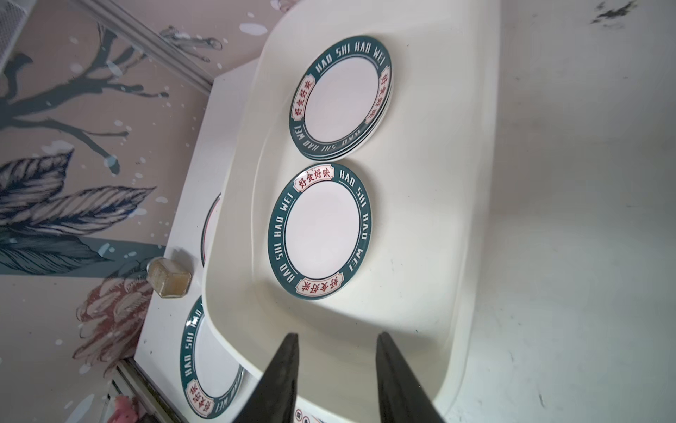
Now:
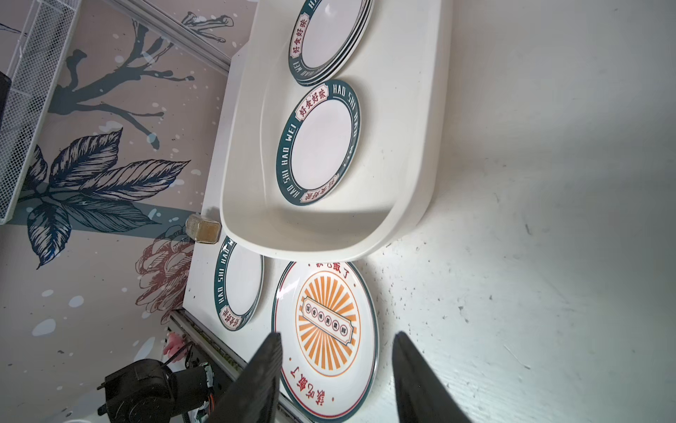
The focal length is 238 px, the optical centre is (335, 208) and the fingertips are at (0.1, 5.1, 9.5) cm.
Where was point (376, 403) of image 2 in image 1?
out of view
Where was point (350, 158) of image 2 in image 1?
[358, 263]
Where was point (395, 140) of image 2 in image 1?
[408, 256]
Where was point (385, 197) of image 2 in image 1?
[394, 314]
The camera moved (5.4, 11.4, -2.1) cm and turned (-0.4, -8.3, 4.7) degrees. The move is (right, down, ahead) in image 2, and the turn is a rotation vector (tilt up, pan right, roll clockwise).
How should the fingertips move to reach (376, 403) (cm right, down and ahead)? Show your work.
Same point in image 1: out of view, so can't triangulate
Depth ≈ 23.9 cm
Right of the camera ≈ 4.1 cm
Down from the camera ≈ 18.3 cm
Offset = (right, down, depth) - fingertips = (4.1, 18.3, 23.9) - (0.1, 5.1, 9.5) = (4.0, 13.2, 14.4) cm
Would closing now pinch that exact spot? no
